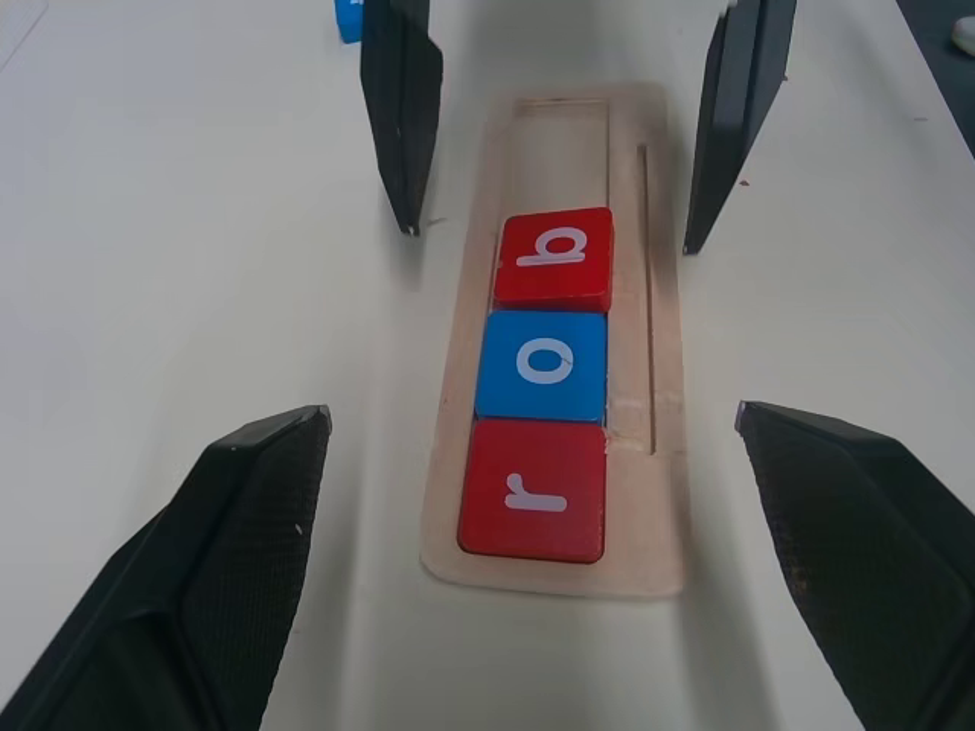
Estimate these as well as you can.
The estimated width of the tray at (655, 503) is five centimetres.
